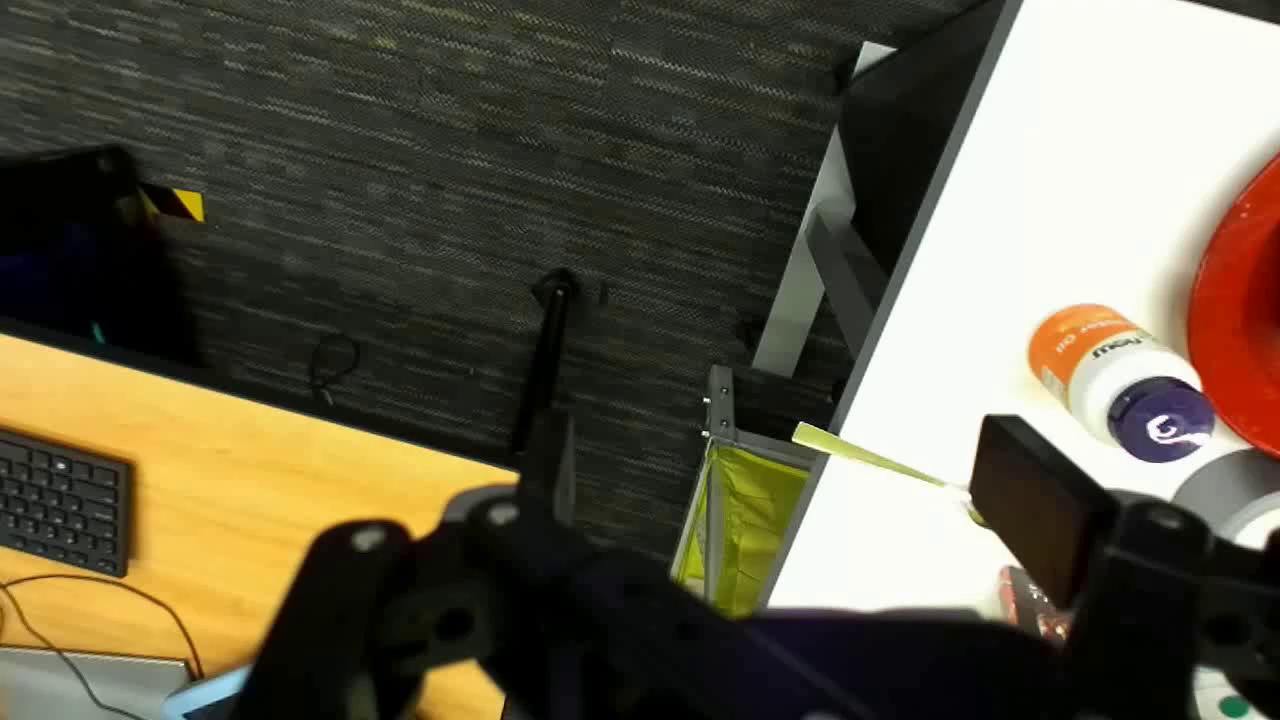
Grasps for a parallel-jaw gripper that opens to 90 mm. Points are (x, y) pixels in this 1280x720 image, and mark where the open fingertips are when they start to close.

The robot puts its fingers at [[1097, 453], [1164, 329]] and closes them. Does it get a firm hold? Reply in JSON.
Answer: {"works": true}

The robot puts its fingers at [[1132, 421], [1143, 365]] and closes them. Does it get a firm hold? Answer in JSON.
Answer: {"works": false, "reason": "too_narrow"}

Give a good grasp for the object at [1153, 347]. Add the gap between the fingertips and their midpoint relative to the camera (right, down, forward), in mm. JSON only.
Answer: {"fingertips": [[1069, 440], [1194, 341]], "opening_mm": 86, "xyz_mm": [288, 19, 434]}

